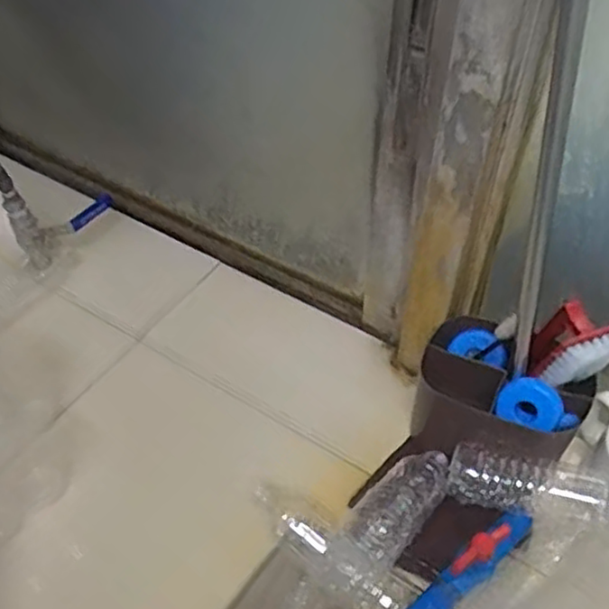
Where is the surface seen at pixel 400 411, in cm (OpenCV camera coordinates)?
(10.7, 12.3, 76.0)

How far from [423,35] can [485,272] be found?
21.8cm

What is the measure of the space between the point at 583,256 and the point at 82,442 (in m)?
0.530

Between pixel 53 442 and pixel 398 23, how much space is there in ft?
1.697

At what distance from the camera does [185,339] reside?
2.709 feet

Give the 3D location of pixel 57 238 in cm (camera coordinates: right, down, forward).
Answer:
(-30.9, -7.9, 85.9)

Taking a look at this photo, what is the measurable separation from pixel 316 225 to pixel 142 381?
0.881 ft

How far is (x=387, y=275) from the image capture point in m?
0.756

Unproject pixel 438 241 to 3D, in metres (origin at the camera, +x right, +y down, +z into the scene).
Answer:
(0.121, -0.054, 0.643)

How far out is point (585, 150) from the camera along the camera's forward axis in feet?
1.828

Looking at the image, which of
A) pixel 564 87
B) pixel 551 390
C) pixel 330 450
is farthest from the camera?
pixel 330 450

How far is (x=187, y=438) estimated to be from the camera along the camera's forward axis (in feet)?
2.467

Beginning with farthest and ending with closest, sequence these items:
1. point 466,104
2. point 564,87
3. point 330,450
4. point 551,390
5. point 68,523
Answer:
1. point 330,450
2. point 68,523
3. point 551,390
4. point 466,104
5. point 564,87

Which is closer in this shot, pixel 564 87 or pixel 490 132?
pixel 564 87

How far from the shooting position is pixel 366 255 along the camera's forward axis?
0.765m

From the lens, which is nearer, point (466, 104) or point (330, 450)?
point (466, 104)

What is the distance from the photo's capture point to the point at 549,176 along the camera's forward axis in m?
0.518

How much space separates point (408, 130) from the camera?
0.627 metres

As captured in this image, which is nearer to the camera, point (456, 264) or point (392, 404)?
point (456, 264)

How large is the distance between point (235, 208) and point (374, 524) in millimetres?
438

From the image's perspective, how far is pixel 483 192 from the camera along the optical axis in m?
0.600

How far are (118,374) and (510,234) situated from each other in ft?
1.469

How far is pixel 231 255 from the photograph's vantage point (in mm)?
913
